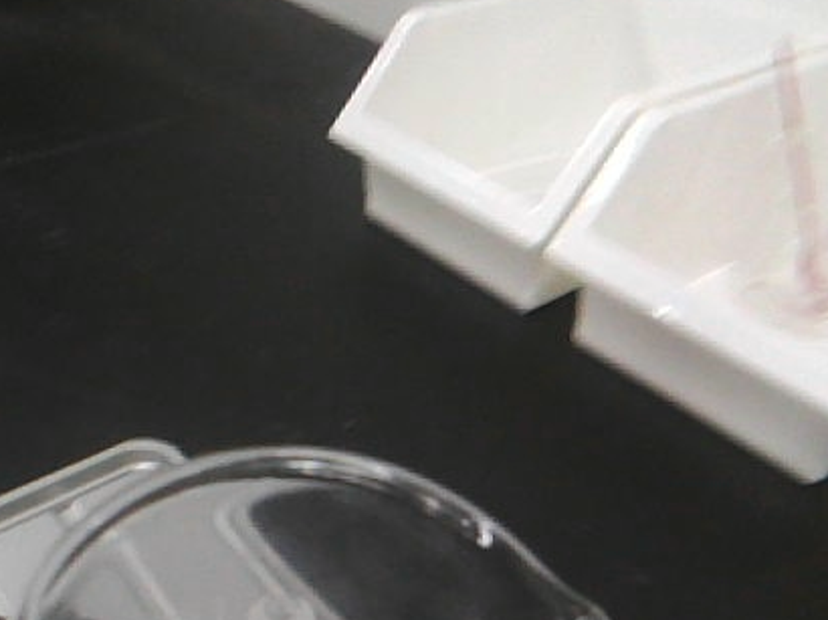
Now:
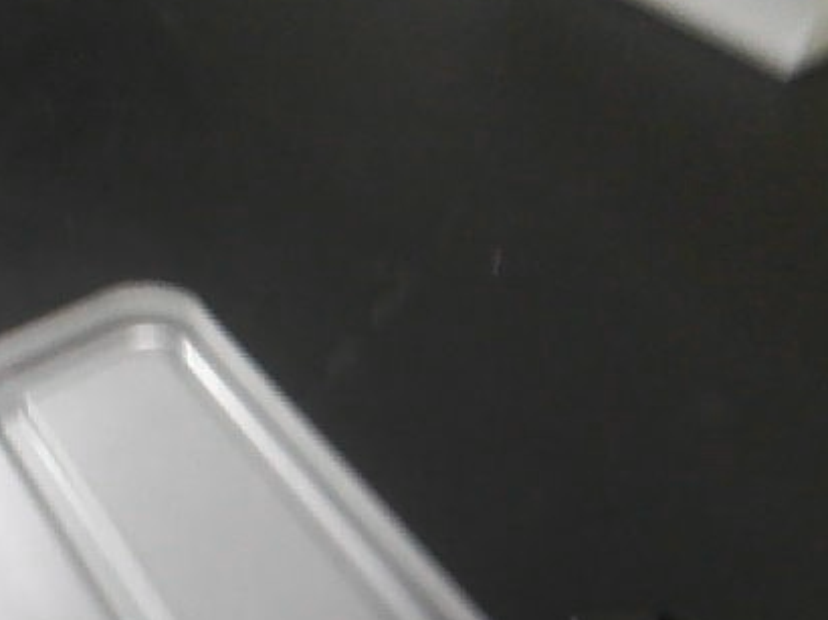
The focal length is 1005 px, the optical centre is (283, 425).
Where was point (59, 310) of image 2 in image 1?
[86, 451]
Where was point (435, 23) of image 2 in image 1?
[314, 269]
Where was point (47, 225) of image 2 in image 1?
[74, 399]
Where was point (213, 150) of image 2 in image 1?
[175, 351]
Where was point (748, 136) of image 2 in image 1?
[501, 346]
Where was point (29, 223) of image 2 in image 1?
[62, 398]
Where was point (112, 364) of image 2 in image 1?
[122, 482]
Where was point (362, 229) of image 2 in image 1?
[269, 401]
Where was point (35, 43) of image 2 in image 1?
[53, 279]
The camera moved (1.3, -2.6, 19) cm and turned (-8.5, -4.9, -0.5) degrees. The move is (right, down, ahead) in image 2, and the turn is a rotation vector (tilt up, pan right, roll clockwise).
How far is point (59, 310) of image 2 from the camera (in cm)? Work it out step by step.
Same point in image 1: (86, 451)
Lens distortion: small
With the camera's turn undone = (86, 451) rotated by (8.5, 4.9, 0.5) degrees = (173, 300)
Parallax in x = 173 - 59 = 114 px
Pixels from centre = 173 - 283 = -110 px
Depth = (focal length * move right - pixels from centre * move ahead) / parallax = (1005 * 1.3 - (-110) * 19) / 114 = (1306.5 - (-2090)) / 114 = 3396.5 / 114 = 29.8 cm
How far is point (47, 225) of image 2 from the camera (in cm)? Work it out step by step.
Same point in image 1: (74, 399)
Lens distortion: small
With the camera's turn undone = (74, 399) rotated by (8.5, 4.9, 0.5) degrees = (161, 248)
Parallax in x = 161 - 47 = 114 px
Pixels from centre = 161 - 283 = -122 px
Depth = (focal length * move right - pixels from centre * move ahead) / parallax = (1005 * 1.3 - (-122) * 19) / 114 = (1306.5 - (-2318)) / 114 = 3624.5 / 114 = 31.8 cm
